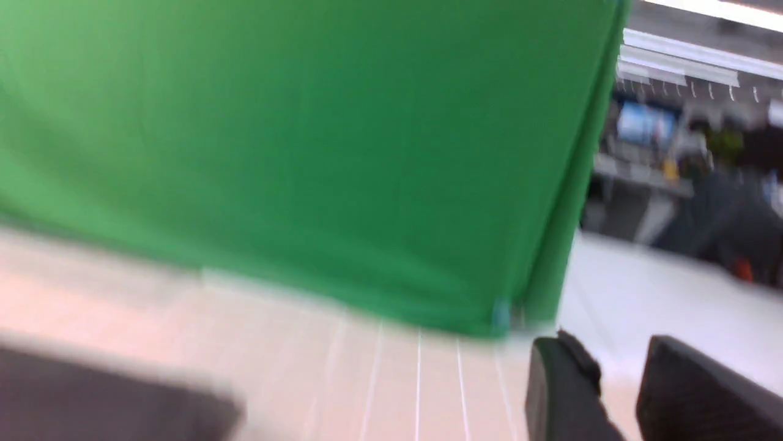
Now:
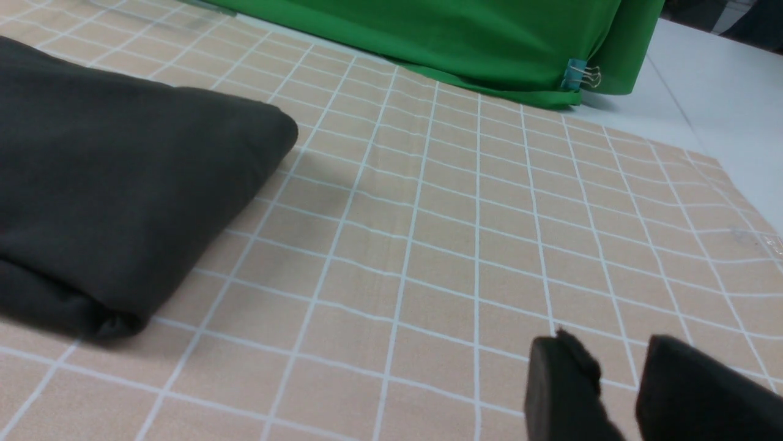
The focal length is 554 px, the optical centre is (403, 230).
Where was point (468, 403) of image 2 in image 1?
out of view
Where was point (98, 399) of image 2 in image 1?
out of view
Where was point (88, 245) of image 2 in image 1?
out of view
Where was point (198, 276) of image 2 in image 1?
out of view
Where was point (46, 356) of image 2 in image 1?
out of view
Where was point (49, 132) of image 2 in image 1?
out of view
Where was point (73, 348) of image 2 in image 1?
out of view
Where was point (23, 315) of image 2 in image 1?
out of view
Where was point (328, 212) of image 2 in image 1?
out of view
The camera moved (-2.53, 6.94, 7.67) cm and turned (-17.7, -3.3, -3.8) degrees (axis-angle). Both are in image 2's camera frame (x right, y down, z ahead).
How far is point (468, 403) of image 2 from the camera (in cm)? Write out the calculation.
Match in image 1: out of view, so can't triangulate
Estimated depth ≈ 28.3 cm
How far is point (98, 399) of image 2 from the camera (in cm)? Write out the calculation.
Match in image 1: out of view, so can't triangulate
Estimated depth ≈ 24.1 cm
